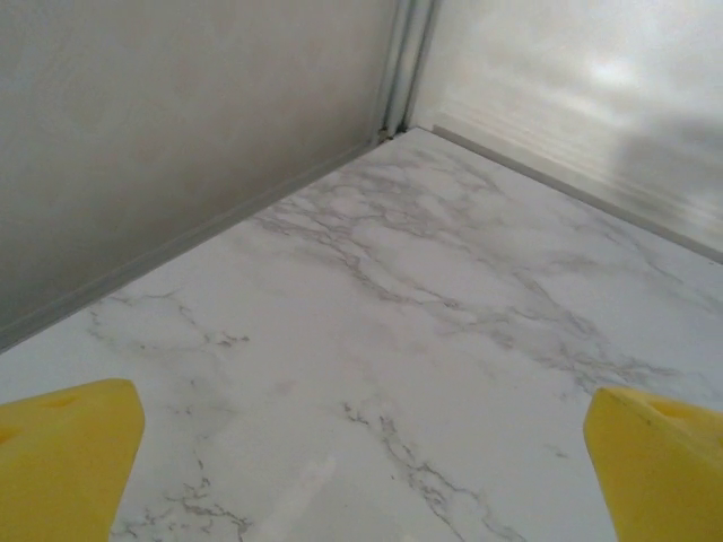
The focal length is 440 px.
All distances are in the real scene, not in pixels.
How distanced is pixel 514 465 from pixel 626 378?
0.106 metres

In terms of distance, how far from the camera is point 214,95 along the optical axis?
303 millimetres

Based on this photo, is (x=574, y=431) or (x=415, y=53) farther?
(x=415, y=53)

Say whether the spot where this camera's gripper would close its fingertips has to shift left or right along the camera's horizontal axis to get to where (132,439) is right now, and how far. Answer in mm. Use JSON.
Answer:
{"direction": "left", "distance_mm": 49}

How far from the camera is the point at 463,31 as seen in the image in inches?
17.78

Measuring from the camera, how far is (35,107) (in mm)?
214

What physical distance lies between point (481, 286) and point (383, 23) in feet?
0.961

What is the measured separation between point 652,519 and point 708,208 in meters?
0.427

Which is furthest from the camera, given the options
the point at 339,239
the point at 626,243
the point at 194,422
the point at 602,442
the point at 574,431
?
the point at 626,243

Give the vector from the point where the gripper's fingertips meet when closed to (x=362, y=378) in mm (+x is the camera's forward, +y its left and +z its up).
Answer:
(138, 0, -28)

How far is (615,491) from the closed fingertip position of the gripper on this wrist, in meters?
0.051

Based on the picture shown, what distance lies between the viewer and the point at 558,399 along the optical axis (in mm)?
245

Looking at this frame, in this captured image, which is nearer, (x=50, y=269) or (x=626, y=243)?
(x=50, y=269)

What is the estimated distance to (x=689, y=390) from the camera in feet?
0.875

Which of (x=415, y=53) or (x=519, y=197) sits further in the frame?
(x=415, y=53)

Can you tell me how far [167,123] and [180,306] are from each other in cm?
12.2

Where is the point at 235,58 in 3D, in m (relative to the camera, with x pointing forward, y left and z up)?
(0.303, 0.086, 0.146)

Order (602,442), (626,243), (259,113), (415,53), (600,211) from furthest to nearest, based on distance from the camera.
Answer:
(415,53) > (600,211) > (626,243) > (259,113) > (602,442)

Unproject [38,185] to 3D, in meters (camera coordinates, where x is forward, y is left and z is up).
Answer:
(0.233, 0.171, 0.044)

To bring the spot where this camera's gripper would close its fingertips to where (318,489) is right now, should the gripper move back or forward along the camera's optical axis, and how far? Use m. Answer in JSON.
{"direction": "forward", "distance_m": 0.092}

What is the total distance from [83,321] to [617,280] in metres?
0.361

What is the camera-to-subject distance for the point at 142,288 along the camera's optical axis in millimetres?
253

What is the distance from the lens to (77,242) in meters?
0.260

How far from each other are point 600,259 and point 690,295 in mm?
71

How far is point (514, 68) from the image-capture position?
440mm

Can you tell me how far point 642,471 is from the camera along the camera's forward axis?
77 millimetres

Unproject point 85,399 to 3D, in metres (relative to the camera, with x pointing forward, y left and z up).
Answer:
(0.080, 0.050, -0.024)
